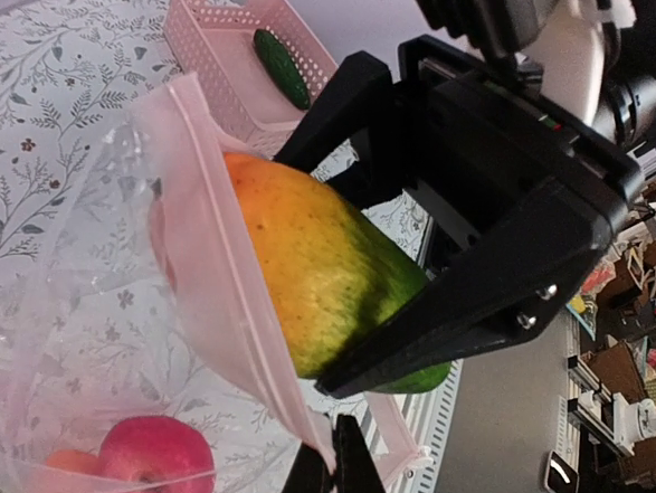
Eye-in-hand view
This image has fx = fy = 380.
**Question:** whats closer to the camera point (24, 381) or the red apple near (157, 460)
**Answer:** the red apple near (157, 460)

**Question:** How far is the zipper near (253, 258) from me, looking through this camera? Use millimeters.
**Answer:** 88 millimetres

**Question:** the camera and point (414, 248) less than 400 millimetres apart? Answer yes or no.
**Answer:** no

